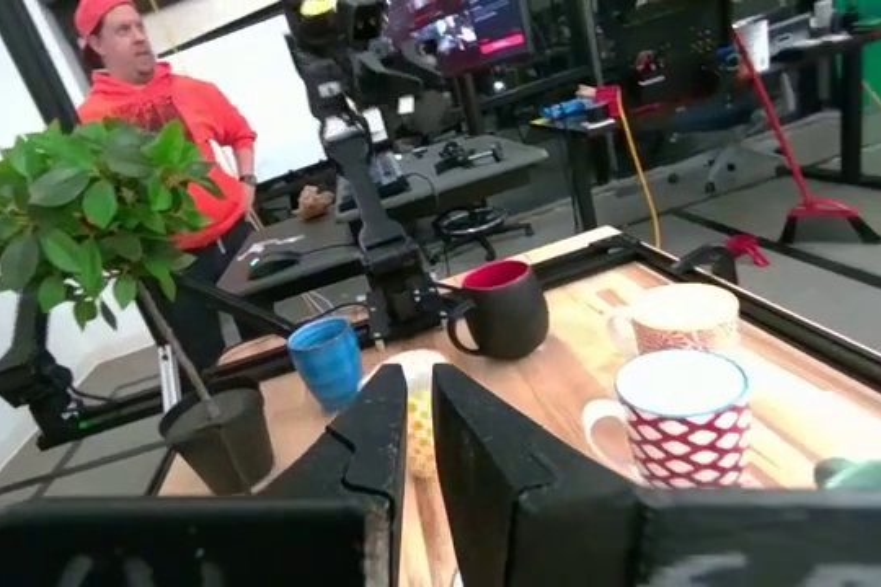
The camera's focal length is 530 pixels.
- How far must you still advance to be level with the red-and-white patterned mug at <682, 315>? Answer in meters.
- 0.326 m
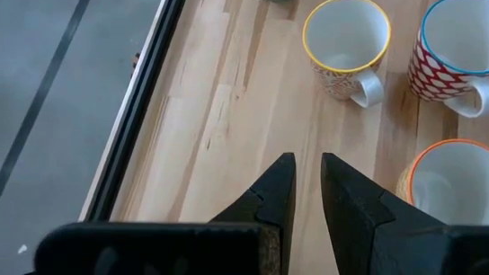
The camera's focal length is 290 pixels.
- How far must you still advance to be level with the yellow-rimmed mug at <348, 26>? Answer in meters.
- 0.244 m
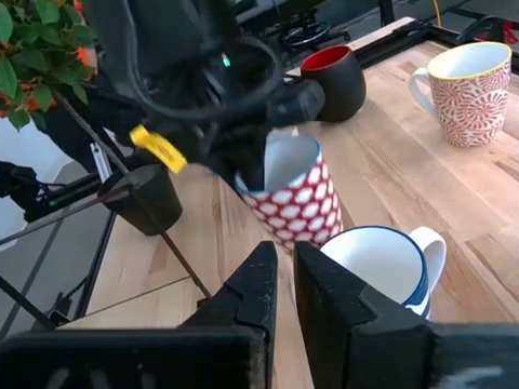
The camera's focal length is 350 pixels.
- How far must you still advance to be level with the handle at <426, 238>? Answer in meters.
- 0.145 m
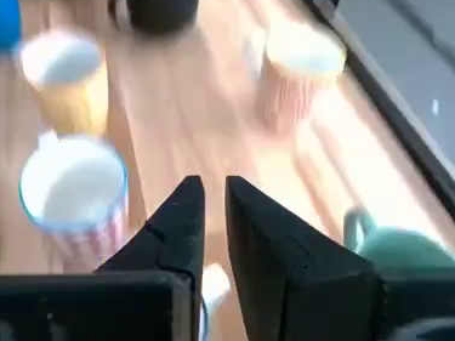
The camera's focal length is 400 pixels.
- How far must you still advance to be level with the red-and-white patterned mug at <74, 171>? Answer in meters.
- 0.212 m
